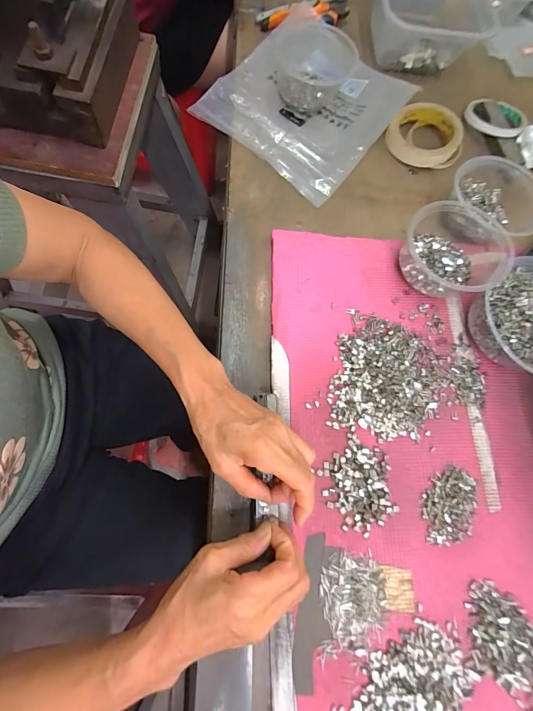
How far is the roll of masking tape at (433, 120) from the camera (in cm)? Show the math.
Endpoints: (384, 135), (464, 135)
Real size: about 11.6 cm
Size in pixels = 464 - 384 = 80 px
Focal length: about 340 px
Depth = focal length * real size / size in pixels = 340 * 11.6 / 80 = 49.3 cm
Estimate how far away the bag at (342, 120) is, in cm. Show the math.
Endpoints: (246, 57), (369, 149)
Real size: about 22.4 cm
Size in pixels = sqrt((369 - 246)^2 + (149 - 57)^2) = 154 px
Depth = focal length * real size / size in pixels = 340 * 22.4 / 154 = 49.5 cm
